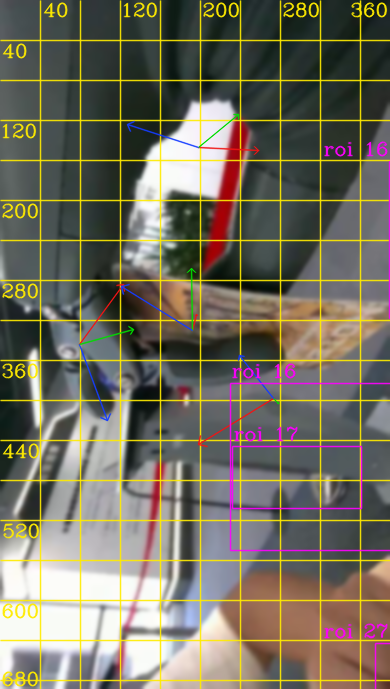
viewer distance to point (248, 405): 4.5 feet
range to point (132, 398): 3.4 feet
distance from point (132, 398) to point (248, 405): 1.7 feet
